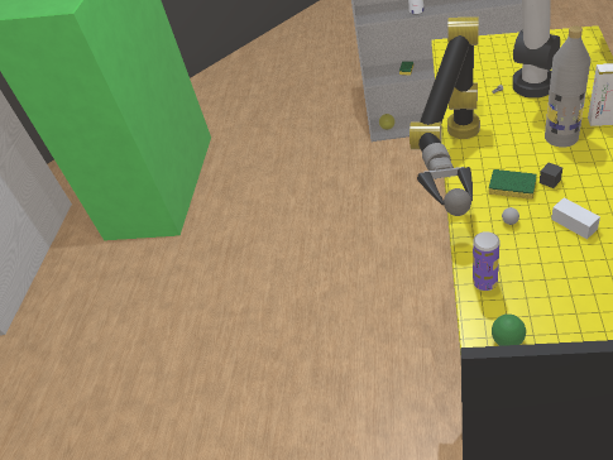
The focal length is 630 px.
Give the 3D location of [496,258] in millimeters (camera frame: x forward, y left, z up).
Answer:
(1229, -382, -57)

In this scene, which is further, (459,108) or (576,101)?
(459,108)

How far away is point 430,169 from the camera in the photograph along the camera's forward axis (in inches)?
56.44

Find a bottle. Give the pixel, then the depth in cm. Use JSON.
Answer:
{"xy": [568, 91], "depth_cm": 145.0}

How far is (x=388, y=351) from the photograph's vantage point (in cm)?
229.8

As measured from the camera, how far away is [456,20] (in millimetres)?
1499

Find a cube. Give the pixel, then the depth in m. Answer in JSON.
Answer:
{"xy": [550, 175], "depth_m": 1.450}

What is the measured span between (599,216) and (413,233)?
137.6cm

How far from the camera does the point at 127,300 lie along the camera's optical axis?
2.73 m

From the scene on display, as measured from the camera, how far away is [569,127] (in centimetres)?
152.0

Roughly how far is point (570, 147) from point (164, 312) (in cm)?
174.4

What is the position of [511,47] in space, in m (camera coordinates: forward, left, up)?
(1.937, -0.652, 0.584)

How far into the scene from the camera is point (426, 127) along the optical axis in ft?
4.91

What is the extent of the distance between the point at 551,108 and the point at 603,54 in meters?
0.48

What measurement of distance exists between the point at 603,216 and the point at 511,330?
437 millimetres

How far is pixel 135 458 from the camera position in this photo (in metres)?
2.21

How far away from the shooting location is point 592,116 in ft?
5.20

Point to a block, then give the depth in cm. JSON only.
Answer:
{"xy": [575, 217], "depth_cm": 133.8}
